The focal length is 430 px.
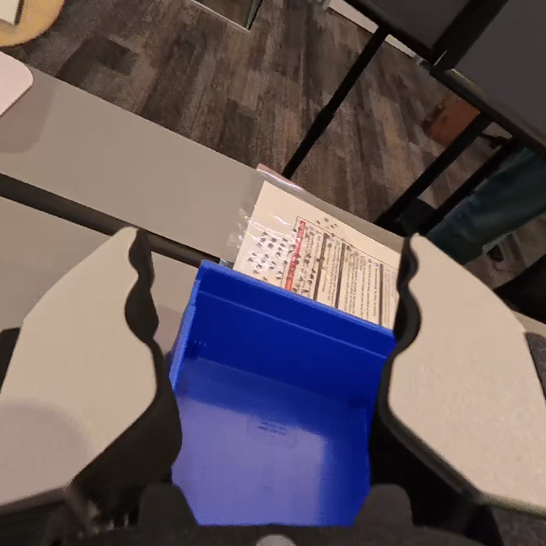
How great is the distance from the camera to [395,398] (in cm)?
7.3

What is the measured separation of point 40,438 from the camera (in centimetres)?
6.6

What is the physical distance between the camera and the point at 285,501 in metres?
0.31

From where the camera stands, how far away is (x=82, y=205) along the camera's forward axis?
378mm

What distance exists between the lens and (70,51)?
64.68 inches

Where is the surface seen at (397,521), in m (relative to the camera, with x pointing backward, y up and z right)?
(-0.056, -0.032, 0.016)

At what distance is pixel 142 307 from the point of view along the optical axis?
9.7cm

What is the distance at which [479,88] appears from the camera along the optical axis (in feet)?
2.04

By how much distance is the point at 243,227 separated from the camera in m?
0.46

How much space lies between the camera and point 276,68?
2.40 m
